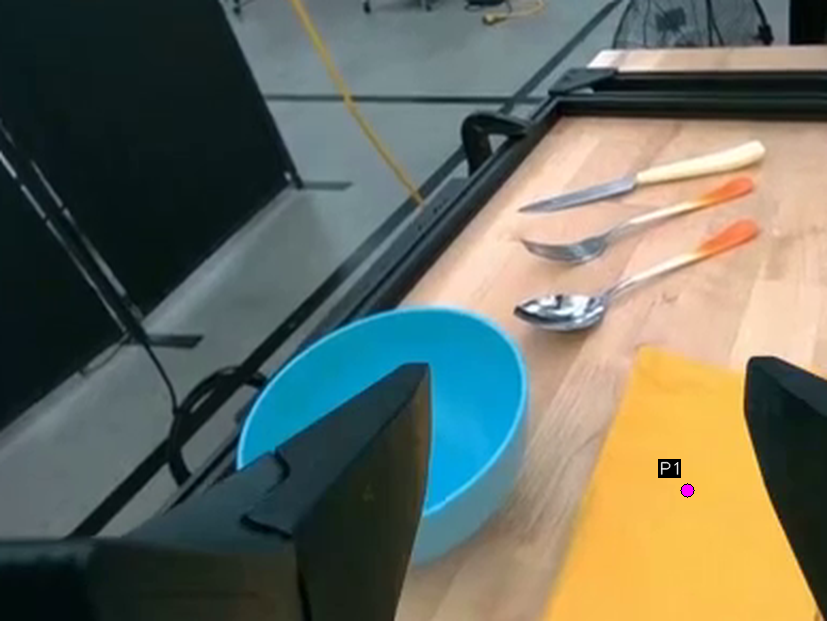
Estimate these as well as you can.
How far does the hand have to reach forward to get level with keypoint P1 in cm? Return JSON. {"estimate_cm": 19.1}
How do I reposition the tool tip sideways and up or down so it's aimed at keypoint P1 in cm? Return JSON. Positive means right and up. {"right_cm": 7.4, "up_cm": -17.2}
